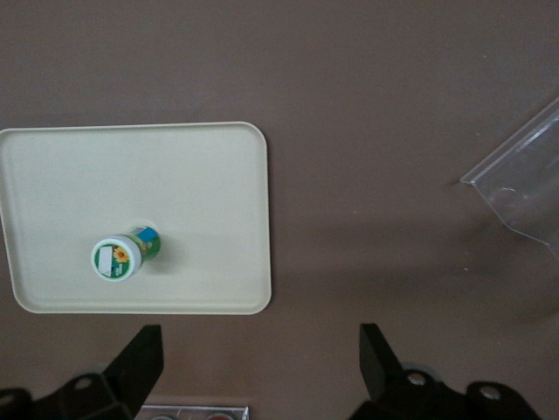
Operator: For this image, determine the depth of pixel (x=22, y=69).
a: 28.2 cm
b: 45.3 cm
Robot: b
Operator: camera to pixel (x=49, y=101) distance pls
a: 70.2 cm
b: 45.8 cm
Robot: b
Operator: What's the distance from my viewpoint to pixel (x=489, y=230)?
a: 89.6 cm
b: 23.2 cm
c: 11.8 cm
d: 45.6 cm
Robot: d
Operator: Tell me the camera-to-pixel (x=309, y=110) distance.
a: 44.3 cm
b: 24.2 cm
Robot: a
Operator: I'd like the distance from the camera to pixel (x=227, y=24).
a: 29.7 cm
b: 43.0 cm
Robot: b
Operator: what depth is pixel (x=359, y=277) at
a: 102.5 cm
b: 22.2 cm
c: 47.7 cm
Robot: c
